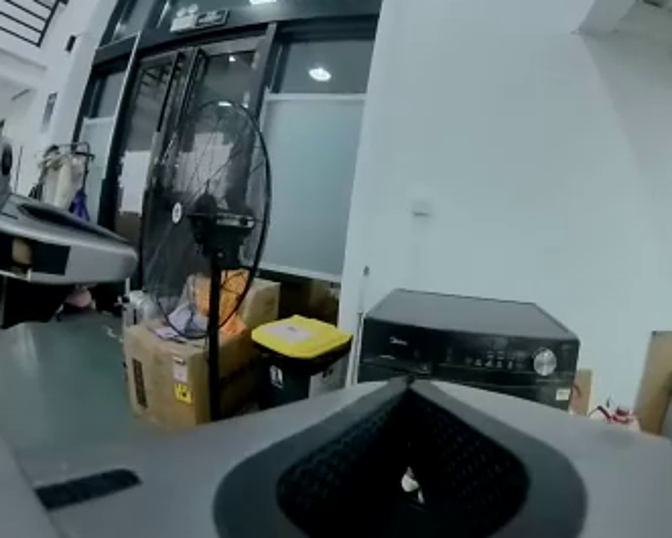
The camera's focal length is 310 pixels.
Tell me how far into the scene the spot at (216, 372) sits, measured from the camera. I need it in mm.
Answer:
Around 1162 mm.
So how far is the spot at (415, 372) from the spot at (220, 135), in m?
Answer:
About 2.22 m apart.
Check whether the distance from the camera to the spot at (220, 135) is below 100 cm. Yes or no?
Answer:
no
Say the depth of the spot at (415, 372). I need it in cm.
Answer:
79 cm.
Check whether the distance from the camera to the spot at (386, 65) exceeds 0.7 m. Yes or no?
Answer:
yes
